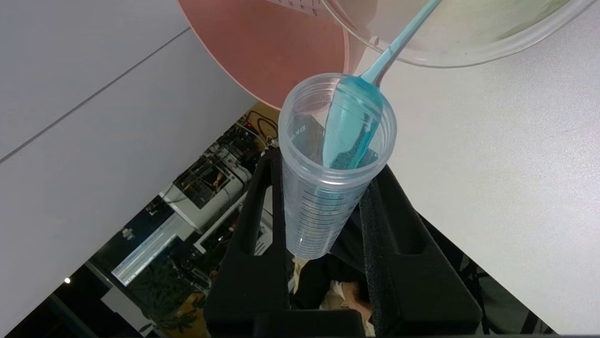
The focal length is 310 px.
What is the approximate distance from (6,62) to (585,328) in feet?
1.849

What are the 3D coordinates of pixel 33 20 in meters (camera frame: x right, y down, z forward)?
(-0.200, -0.111, 0.228)

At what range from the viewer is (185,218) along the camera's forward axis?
2644mm

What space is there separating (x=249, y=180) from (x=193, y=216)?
0.552 m

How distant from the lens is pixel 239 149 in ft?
8.991

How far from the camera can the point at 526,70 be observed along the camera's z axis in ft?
0.593

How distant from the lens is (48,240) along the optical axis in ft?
1.515

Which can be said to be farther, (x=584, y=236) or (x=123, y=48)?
(x=123, y=48)

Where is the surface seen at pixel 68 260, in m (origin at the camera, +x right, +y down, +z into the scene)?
(-0.428, 0.169, 0.565)

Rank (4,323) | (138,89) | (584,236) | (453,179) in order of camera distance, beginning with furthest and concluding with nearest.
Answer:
(4,323) → (138,89) → (453,179) → (584,236)

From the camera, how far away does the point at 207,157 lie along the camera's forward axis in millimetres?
2714

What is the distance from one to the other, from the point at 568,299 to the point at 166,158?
617mm

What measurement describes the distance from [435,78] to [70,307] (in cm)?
346.9

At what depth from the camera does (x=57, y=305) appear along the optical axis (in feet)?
8.481

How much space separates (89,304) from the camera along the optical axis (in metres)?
2.696

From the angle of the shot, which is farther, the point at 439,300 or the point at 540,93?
the point at 540,93

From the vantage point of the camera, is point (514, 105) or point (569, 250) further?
point (569, 250)

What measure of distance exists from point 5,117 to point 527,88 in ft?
1.314

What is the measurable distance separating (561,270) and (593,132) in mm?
160

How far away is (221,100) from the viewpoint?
2.019ft

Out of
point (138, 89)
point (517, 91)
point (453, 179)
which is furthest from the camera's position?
point (138, 89)

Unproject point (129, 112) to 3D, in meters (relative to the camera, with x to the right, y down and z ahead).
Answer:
(-0.223, -0.074, 0.403)

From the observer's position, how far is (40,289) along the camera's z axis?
1.813 ft
